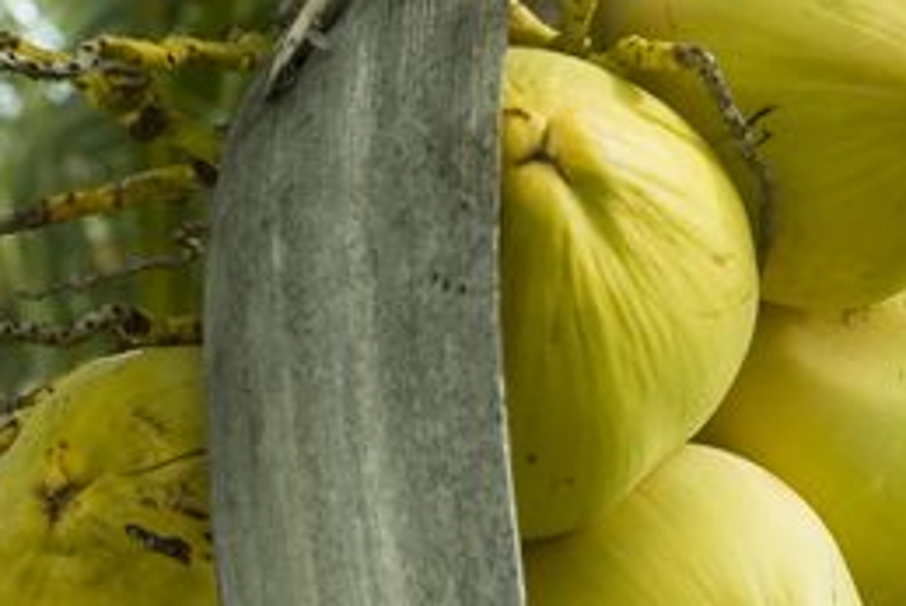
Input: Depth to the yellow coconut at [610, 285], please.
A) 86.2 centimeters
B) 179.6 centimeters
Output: B
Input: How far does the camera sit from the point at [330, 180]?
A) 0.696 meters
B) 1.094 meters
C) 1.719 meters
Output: C
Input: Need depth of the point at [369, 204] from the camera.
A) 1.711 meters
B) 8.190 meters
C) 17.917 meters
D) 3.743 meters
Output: A
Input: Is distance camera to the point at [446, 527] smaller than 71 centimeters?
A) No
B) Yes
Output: A
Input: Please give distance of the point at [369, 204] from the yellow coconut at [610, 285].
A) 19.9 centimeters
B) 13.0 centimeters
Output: B
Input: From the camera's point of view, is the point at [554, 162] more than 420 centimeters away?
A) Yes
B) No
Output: B
